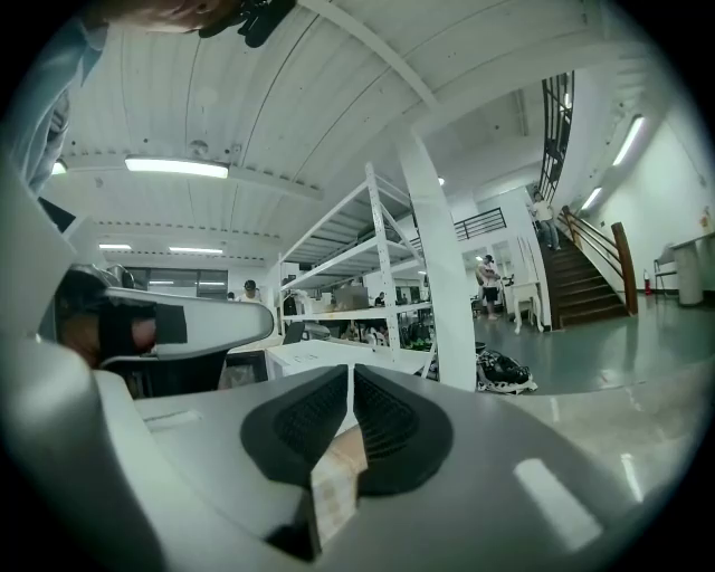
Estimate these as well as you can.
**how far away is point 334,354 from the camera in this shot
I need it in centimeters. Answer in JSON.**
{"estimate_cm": 53.3}

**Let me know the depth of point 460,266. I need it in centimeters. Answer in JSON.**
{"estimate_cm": 104.7}

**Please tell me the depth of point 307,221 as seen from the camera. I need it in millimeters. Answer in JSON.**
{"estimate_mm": 3253}

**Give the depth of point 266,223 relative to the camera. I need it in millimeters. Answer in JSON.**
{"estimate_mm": 3083}

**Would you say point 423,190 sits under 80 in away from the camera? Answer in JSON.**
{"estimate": true}

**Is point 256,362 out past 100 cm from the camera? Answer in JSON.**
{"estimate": false}

